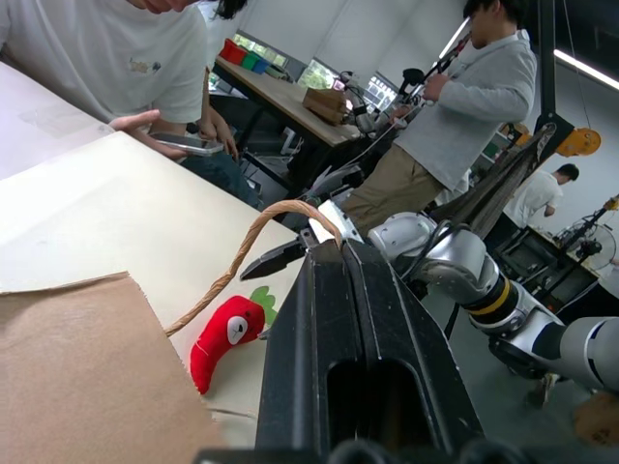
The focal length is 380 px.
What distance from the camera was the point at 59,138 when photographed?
51.7 centimetres

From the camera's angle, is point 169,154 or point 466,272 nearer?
point 466,272

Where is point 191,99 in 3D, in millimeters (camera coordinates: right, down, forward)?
(-277, -316, 893)

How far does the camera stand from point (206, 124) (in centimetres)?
102.6

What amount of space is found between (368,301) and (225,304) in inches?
12.67

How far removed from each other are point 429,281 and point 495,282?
0.069 m

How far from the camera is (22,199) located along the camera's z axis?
38.5 centimetres

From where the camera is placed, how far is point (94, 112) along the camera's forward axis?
2.484 feet

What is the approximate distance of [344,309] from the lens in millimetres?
67

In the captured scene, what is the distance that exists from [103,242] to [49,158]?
162 mm

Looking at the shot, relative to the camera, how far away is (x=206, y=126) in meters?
1.026

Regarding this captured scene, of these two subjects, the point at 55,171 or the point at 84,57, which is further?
the point at 84,57

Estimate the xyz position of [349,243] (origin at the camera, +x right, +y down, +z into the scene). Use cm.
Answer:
(1.0, 0.2, 9.3)

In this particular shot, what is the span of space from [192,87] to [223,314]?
2.279 feet

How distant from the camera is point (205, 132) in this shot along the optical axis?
1.019 metres

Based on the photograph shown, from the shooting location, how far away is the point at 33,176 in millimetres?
423

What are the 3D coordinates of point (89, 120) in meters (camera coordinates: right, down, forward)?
(-0.355, -0.182, 0.609)

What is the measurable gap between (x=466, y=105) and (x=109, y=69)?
107.6 centimetres

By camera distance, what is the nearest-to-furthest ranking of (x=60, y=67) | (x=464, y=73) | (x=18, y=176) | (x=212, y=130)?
(x=18, y=176), (x=60, y=67), (x=212, y=130), (x=464, y=73)

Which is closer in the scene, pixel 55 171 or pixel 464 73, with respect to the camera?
pixel 55 171

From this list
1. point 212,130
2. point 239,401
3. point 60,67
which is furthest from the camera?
point 212,130

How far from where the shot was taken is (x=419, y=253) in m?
0.372

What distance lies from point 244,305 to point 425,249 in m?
0.184
